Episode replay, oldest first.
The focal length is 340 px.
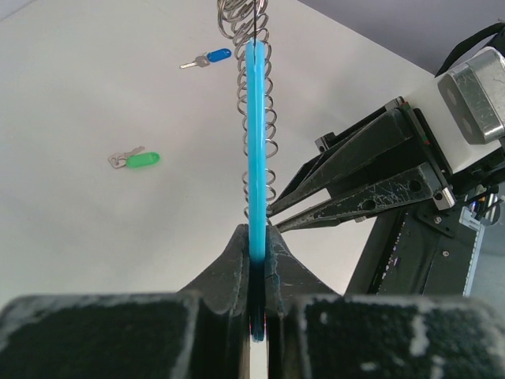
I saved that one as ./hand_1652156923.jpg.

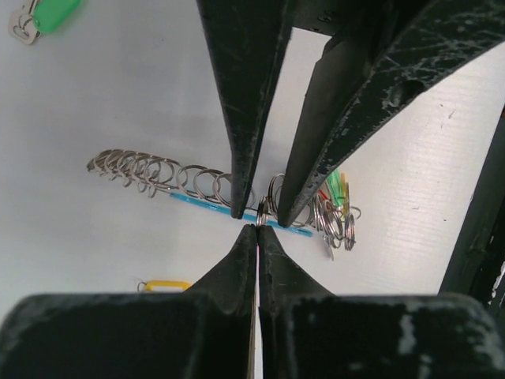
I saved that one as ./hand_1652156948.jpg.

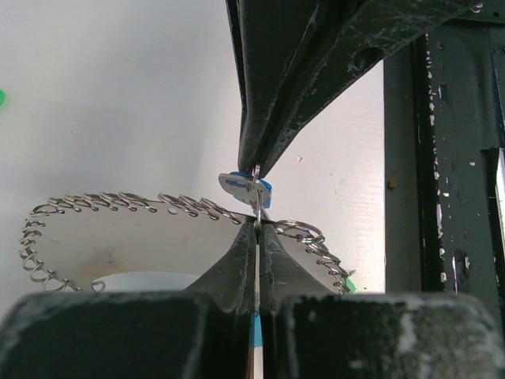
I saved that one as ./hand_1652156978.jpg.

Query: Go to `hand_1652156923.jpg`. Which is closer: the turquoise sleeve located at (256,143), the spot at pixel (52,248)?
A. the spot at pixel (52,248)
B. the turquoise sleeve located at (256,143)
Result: B. the turquoise sleeve located at (256,143)
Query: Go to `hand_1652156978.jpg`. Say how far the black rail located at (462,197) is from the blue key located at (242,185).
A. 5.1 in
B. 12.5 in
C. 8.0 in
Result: C. 8.0 in
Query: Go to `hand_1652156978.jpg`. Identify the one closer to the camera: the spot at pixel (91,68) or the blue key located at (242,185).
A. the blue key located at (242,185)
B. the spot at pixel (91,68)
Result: A. the blue key located at (242,185)
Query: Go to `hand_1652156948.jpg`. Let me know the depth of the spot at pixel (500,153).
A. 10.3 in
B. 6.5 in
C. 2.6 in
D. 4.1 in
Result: A. 10.3 in
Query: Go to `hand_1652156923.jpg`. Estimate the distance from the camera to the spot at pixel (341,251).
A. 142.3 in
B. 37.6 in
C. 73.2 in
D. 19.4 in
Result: D. 19.4 in
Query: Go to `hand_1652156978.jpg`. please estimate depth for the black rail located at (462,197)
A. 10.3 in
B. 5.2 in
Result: A. 10.3 in
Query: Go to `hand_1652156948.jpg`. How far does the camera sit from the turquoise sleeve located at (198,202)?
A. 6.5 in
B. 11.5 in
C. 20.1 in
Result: B. 11.5 in
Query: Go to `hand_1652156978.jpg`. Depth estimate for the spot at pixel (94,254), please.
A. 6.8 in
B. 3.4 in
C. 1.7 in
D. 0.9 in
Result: A. 6.8 in
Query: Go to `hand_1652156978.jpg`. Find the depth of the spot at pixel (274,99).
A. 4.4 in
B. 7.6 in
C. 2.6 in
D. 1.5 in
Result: A. 4.4 in
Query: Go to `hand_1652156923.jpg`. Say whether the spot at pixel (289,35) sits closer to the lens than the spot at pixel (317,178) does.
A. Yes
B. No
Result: B. No
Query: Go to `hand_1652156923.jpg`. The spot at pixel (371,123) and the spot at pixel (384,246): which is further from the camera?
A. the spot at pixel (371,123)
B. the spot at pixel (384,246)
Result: B. the spot at pixel (384,246)
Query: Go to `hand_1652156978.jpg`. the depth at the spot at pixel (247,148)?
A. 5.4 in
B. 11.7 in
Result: A. 5.4 in
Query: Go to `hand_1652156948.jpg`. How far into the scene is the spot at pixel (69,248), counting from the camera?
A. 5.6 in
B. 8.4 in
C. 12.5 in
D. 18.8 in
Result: C. 12.5 in
